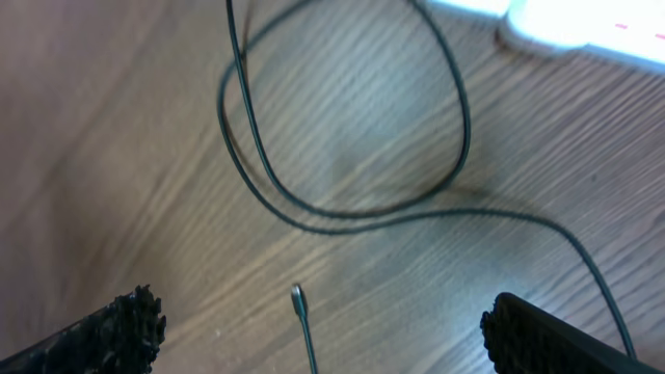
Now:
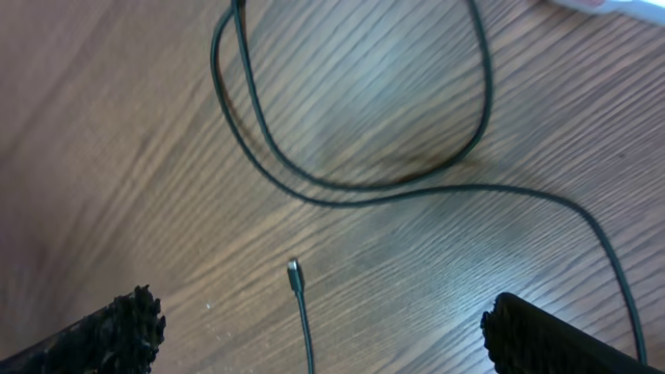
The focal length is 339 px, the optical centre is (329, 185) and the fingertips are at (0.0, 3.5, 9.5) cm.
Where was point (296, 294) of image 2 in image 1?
[300, 319]
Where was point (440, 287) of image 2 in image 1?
[436, 307]
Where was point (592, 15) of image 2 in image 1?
[548, 58]
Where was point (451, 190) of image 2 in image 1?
[439, 215]
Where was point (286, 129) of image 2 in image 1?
[286, 164]
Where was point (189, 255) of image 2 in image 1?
[200, 284]
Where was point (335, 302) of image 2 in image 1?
[337, 325]
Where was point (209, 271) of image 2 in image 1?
[218, 299]
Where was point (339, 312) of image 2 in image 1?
[341, 334]
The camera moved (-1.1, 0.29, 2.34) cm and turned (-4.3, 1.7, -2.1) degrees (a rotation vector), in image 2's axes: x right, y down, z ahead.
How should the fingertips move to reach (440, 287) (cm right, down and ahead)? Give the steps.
Match in image 1: (436, 307)
Lens distortion: small
Corrected for the turn = (436, 307) rotated by (4.3, -1.7, 2.1) degrees = (419, 282)
Parallax in x = 419 - 440 = -21 px
Pixels from centre = 419 - 329 = 90 px
Depth = (focal length × move right - pixels from centre × move ahead) / parallax = (339 × (-1.1) - 90 × 2.34) / (-21) = (-372.9 - 210.6) / (-21) = -583.5 / (-21) = 27.8 cm
Right of the camera = (x - centre x) × depth / focal length = (440 - 329) × 27.8 / 339 = 9.1 cm
Down from the camera = (y - centre y) × depth / focal length = (287 - 185) × 27.8 / 339 = 8.4 cm
From the fingertips = (right, down, depth) - fingertips = (9.1, 8.4, 27.8) - (0.0, 3.5, 9.5) = (9.1, 4.9, 18.3) cm
Is that point where the fingertips would close? no
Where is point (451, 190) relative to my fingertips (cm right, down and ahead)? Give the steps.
Match in image 1: (439, 215)
Lens distortion: small
Corrected for the turn = (439, 215) rotated by (4.3, -1.7, 2.1) degrees = (427, 193)
Parallax in x = 427 - 451 = -24 px
Pixels from centre = 427 - 329 = 98 px
Depth = (focal length × move right - pixels from centre × move ahead) / parallax = (339 × (-1.1) - 98 × 2.34) / (-24) = (-372.9 - 229.32) / (-24) = -602.22 / (-24) = 25.1 cm
Right of the camera = (x - centre x) × depth / focal length = (451 - 329) × 25.1 / 339 = 9.0 cm
Down from the camera = (y - centre y) × depth / focal length = (190 - 185) × 25.1 / 339 = 0.4 cm
From the fingertips = (right, down, depth) - fingertips = (9.0, 0.4, 25.1) - (0.0, 3.5, 9.5) = (9.0, -3.1, 15.6) cm
Is that point where the fingertips would close? no
